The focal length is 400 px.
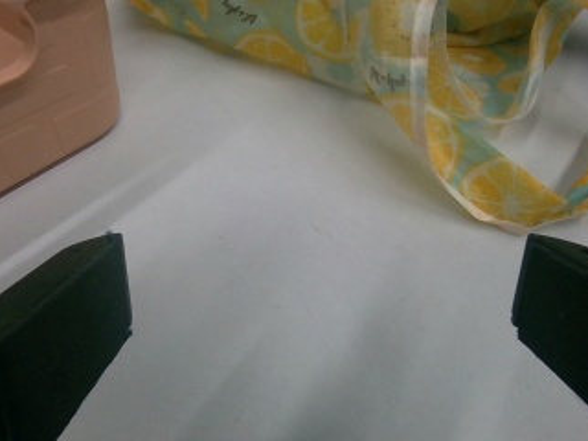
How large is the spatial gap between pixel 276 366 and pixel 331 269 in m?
0.047

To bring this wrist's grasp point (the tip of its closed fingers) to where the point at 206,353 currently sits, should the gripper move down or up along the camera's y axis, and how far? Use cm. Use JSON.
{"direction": "down", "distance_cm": 4.0}

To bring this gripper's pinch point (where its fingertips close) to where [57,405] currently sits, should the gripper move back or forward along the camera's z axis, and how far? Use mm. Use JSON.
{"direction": "back", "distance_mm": 49}

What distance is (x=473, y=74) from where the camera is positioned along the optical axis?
0.284 meters

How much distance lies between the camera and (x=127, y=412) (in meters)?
0.123

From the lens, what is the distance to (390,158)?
218mm

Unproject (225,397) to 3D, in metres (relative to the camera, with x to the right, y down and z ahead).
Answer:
(-0.023, 0.058, 0.130)

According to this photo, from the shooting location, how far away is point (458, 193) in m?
0.191

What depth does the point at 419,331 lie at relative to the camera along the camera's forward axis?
0.155 m

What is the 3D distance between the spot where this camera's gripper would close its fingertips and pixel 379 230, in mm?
79

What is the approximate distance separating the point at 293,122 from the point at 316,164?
0.036 meters

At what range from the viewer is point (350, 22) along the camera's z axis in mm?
205

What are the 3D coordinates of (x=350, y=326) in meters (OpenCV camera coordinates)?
(0.021, 0.040, 0.152)

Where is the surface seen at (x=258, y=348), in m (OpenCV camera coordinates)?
(-0.013, 0.046, 0.142)

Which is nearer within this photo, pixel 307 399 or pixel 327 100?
pixel 307 399

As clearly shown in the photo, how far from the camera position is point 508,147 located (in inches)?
9.40

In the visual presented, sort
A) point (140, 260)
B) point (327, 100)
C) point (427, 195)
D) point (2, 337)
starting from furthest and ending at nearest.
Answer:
point (327, 100)
point (427, 195)
point (140, 260)
point (2, 337)

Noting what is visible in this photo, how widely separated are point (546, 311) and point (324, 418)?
8.0 cm

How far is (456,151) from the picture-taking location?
0.197m

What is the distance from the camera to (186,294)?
0.497ft

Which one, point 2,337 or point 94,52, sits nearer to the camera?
point 2,337

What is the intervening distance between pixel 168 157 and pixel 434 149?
13.1 cm

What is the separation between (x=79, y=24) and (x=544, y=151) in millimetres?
252

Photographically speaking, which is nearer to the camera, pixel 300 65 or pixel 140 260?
pixel 140 260

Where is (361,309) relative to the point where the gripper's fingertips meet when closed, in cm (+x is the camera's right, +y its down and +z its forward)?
(1.9, 2.9, 4.5)

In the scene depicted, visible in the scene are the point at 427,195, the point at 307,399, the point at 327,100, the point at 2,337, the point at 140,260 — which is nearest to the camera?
the point at 2,337

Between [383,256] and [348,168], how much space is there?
0.056 metres
